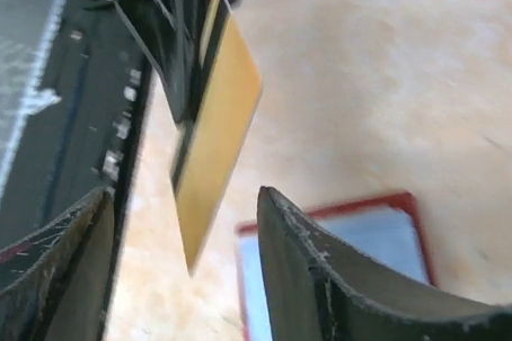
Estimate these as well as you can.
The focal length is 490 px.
**Question:** What distance lies between the gold credit card marked VIP and the tips of the gripper?
**Answer:** 0.021 m

